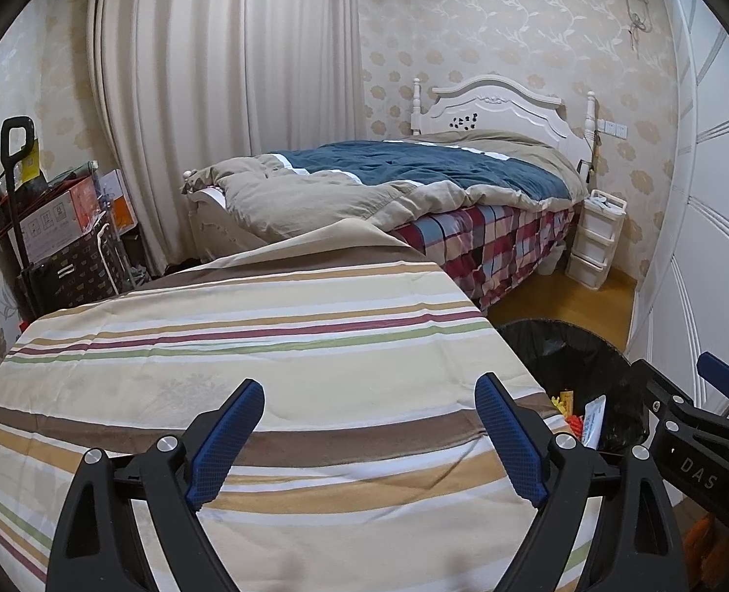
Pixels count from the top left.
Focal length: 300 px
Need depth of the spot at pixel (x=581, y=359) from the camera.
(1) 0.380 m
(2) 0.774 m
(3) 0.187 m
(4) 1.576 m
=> 1
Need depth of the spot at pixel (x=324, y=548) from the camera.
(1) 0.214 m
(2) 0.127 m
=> 2
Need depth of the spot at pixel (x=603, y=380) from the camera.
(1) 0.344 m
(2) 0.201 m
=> 1
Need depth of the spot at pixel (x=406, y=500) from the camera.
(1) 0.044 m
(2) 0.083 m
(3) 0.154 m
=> 3
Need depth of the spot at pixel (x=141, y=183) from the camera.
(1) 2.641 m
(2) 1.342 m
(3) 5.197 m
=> 2
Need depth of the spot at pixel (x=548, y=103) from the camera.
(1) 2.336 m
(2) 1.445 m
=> 2
